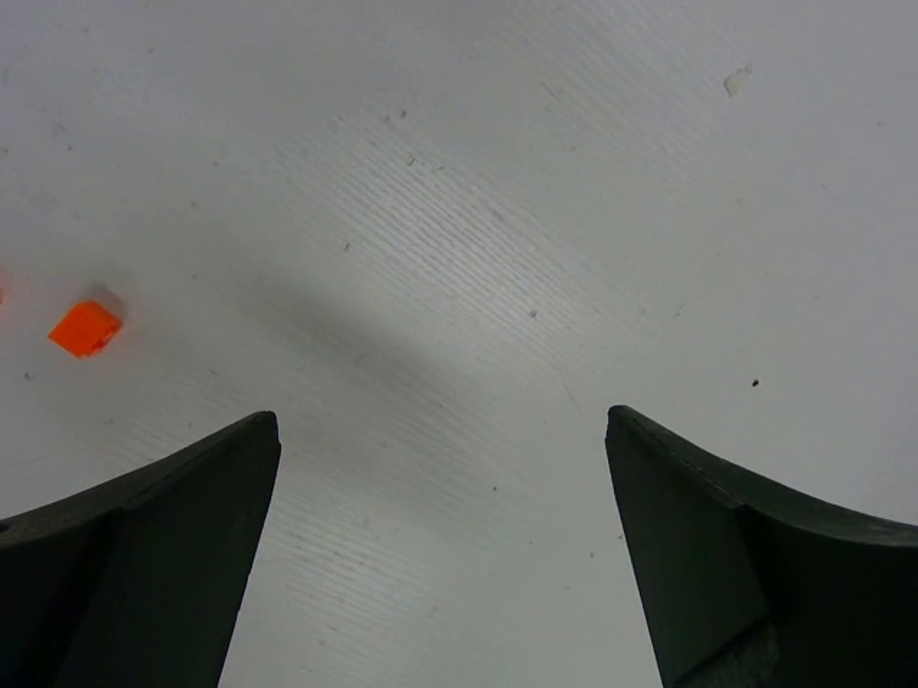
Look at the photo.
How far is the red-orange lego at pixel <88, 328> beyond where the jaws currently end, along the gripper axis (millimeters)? The red-orange lego at pixel <88, 328>: 56 millimeters.
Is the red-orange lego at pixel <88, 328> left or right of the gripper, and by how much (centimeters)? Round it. Should be 13 centimeters to the left.
